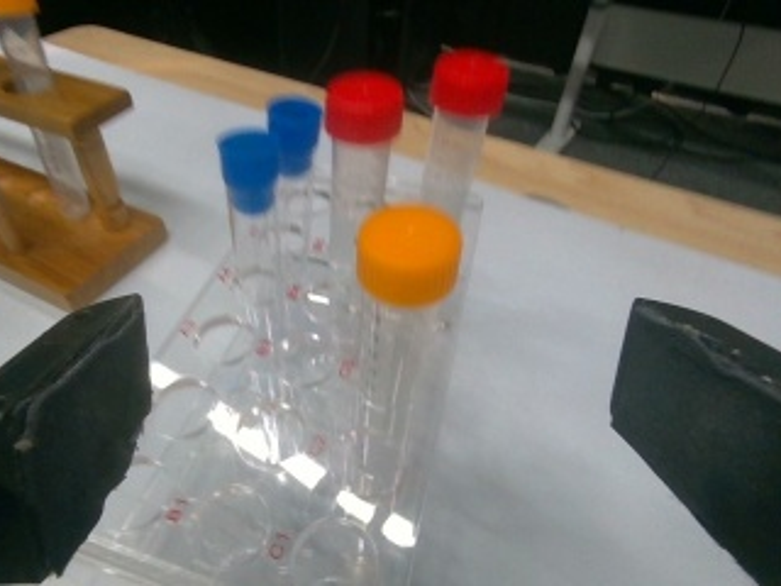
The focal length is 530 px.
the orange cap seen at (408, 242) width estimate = 0.020 metres.
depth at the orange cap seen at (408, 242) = 0.102 metres.
